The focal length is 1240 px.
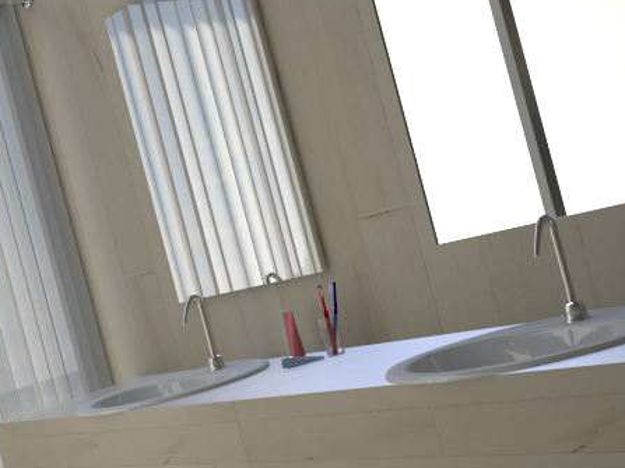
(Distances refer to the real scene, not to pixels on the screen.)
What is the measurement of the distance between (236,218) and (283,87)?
410mm

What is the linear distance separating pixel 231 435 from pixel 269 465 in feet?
0.42

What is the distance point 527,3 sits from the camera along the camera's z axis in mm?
2563

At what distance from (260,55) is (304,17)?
0.17m

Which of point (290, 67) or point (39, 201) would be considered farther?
point (39, 201)

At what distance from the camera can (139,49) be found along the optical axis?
3.53m

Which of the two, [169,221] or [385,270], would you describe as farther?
[169,221]

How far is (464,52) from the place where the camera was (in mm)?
2705

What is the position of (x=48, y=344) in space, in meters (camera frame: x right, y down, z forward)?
(-0.83, 0.35, 3.84)

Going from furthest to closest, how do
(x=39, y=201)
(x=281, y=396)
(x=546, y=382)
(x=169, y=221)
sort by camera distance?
1. (x=39, y=201)
2. (x=169, y=221)
3. (x=281, y=396)
4. (x=546, y=382)

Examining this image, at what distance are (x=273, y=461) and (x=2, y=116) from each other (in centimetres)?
179

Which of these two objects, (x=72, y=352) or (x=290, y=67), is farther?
(x=72, y=352)

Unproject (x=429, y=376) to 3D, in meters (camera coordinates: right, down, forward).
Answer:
(0.20, 0.25, 2.19)

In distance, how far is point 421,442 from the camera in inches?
89.0

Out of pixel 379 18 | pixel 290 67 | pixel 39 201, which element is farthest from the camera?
pixel 39 201

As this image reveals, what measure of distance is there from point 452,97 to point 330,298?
68 cm

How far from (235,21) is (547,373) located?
1524 millimetres

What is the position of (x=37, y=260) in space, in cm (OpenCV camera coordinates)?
(-86, 8, 382)

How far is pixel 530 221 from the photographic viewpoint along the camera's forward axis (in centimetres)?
267

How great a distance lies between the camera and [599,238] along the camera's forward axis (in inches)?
100

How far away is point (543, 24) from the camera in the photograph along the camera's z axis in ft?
8.35

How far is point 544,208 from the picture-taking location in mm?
2632

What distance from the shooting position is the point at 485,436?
214cm
